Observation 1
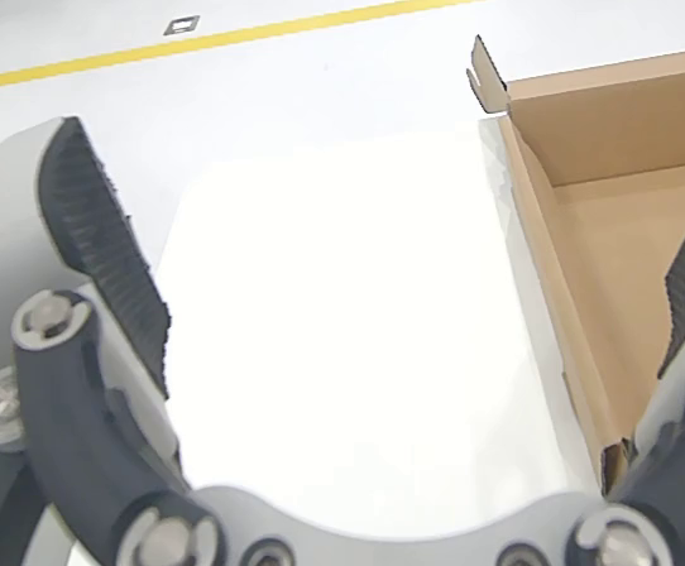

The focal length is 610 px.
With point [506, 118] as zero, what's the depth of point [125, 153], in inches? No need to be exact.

55

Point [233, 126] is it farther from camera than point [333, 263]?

yes

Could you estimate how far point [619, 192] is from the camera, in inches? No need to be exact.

15

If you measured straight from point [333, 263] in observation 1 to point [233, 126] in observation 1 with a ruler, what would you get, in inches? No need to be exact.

56

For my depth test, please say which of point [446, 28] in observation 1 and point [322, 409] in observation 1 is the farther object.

point [446, 28] in observation 1

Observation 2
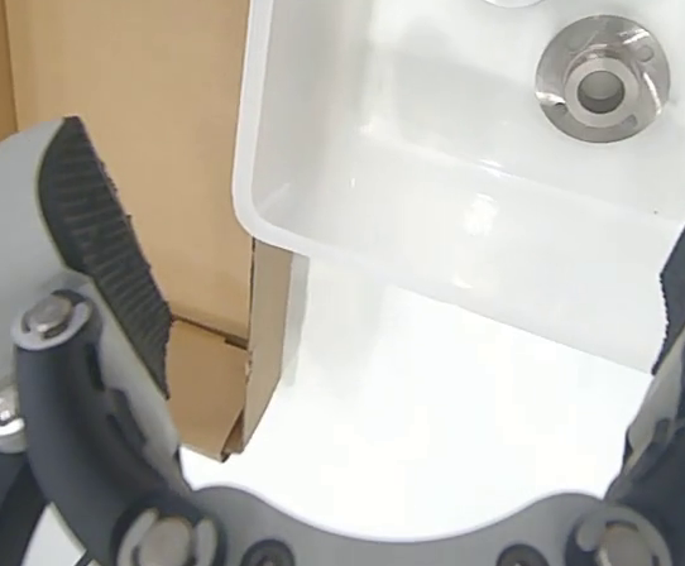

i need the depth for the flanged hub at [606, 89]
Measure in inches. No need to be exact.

9

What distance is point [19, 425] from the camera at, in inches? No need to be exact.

3

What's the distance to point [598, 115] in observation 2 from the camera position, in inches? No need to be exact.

9

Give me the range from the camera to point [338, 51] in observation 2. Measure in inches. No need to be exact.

10

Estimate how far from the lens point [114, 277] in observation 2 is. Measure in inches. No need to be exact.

4

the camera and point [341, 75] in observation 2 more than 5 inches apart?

yes

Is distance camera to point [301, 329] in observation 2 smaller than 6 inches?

no

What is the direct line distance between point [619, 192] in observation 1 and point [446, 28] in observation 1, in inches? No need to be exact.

64

